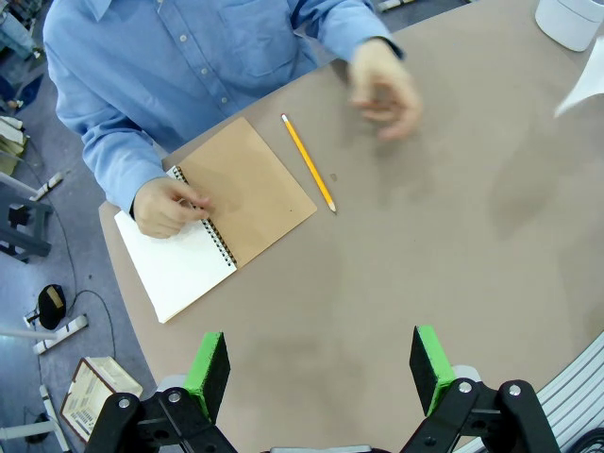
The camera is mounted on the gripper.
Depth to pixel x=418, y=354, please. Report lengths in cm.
12.4 cm
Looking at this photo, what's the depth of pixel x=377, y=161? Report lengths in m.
0.470 m
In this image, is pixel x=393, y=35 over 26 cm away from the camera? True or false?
true
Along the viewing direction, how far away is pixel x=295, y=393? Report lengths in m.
0.409 m
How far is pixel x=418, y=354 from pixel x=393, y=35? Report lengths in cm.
58.0 cm
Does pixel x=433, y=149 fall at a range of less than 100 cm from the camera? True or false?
true
